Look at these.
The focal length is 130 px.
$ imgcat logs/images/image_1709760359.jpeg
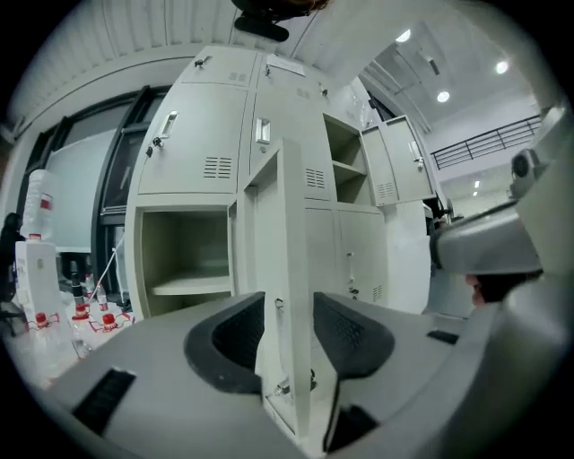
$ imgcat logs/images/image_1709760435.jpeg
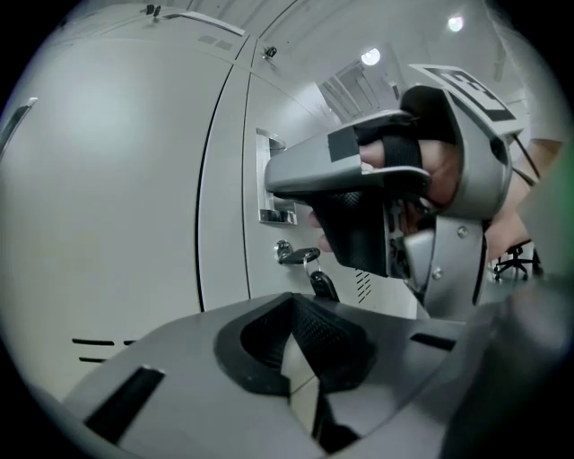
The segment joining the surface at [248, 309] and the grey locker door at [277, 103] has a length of 25.8 cm.
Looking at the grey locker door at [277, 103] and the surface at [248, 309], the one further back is the grey locker door at [277, 103].
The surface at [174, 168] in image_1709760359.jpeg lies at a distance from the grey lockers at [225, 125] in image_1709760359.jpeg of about 19.0 cm.
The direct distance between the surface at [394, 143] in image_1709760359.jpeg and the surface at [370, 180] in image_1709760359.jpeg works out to 21.3 cm.
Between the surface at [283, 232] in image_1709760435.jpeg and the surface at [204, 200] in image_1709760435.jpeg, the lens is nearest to the surface at [204, 200] in image_1709760435.jpeg.
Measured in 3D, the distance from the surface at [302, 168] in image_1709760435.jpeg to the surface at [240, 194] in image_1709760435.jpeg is 5.1 cm.
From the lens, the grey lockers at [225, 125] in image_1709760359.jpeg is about 31.6 cm away.
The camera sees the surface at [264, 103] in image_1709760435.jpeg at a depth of 14.4 cm.
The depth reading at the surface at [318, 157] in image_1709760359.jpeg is 43.4 cm.
